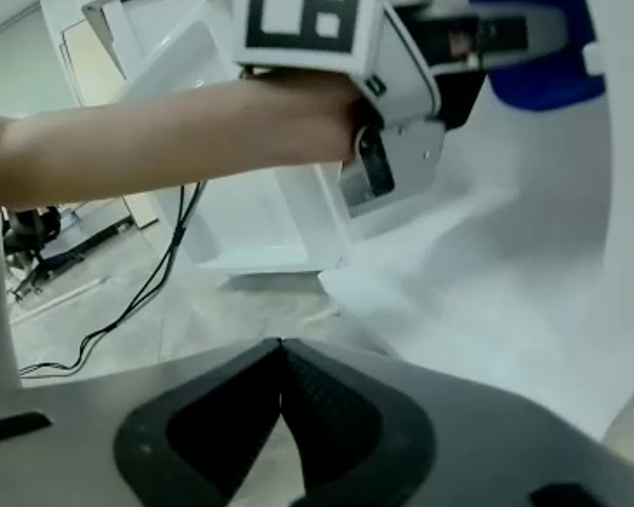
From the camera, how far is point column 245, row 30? 8.9 centimeters
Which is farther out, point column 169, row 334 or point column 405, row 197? point column 169, row 334
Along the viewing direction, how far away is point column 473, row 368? 16.1 centimeters
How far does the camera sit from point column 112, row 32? 40.0 centimeters
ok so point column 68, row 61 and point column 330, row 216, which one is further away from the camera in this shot point column 68, row 61
